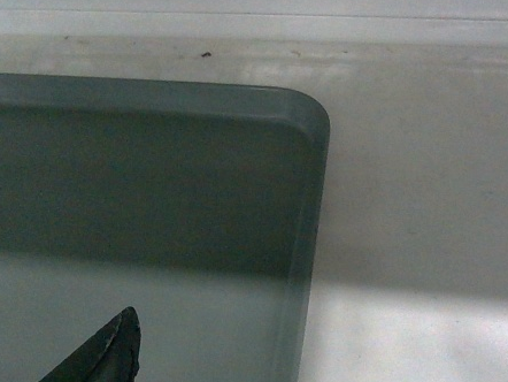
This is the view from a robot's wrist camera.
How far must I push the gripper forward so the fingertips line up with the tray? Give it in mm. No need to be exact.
124
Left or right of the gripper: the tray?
left
